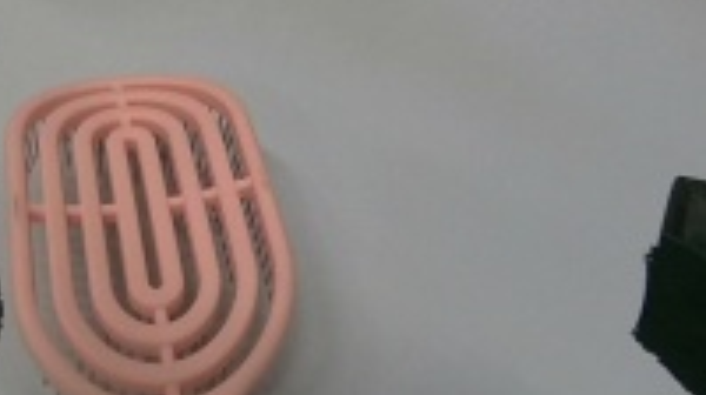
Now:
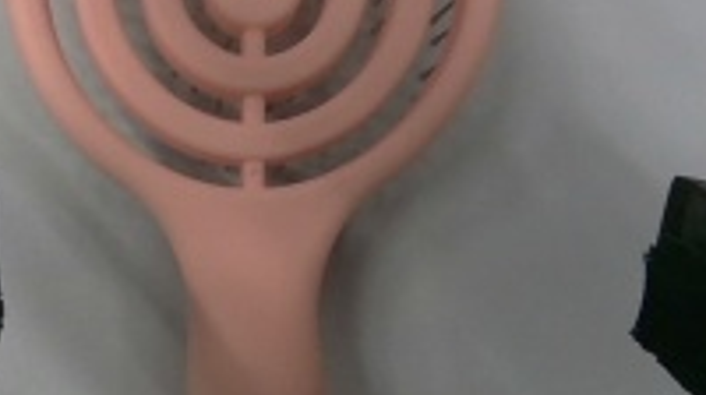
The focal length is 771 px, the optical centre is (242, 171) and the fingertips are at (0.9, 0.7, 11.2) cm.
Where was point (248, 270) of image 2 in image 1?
out of view
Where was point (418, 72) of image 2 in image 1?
[260, 319]
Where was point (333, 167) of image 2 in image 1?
[221, 381]
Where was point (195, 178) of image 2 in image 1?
out of view
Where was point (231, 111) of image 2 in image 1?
[154, 358]
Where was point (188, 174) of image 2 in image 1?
out of view
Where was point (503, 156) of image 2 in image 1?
[340, 382]
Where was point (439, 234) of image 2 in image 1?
out of view
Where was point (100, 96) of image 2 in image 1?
[75, 360]
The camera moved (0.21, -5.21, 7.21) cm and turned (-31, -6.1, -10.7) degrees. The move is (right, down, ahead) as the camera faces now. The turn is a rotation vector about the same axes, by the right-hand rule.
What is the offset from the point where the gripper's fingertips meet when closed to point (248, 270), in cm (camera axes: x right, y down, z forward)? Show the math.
In image 1: out of view, so can't triangulate
Depth by eye ≈ 11.6 cm
Right of the camera = (x - centre x) · depth / focal length = (248 - 242) · 11.6 / 771 = 0.1 cm
Down from the camera = (y - centre y) · depth / focal length = (270 - 171) · 11.6 / 771 = 1.5 cm
Offset = (right, down, depth) - fingertips = (0.1, 1.5, 11.6) - (0.9, 0.7, 11.2) = (-0.8, 0.8, 0.4) cm
Between the fingers? yes
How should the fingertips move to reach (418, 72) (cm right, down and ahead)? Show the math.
In image 1: (260, 319)
Lens distortion: small
With the camera's turn undone = (260, 319) rotated by (31, 6.1, 10.7) degrees = (359, -101)
Disparity in y = -101 - 72 = -173 px
Pixels from centre = -101 - 171 = -272 px
Depth = (focal length · move down - pixels from centre · move ahead) / disparity = (771 · (-5.21) - (-272) · 7.21) / (-173) = (-4016.91 - (-1961.12)) / (-173) = -2055.79 / (-173) = 11.9 cm
Right of the camera = (x - centre x) · depth / focal length = (418 - 242) · 11.9 / 771 = 2.7 cm
Down from the camera = (y - centre y) · depth / focal length = (72 - 171) · 11.9 / 771 = -1.5 cm
Offset = (right, down, depth) - fingertips = (2.7, -1.5, 11.9) - (0.9, 0.7, 11.2) = (1.8, -2.2, 0.7) cm
Between the fingers? no
